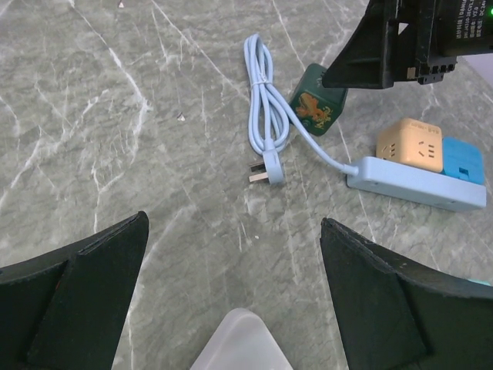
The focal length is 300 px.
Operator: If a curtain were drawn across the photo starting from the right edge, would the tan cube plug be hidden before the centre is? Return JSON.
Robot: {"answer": "yes"}
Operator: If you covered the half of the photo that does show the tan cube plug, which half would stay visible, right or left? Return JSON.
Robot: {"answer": "left"}
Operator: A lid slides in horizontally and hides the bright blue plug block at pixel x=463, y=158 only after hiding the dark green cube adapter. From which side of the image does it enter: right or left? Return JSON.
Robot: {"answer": "left"}
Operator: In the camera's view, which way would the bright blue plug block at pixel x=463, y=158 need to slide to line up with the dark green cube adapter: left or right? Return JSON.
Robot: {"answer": "left"}
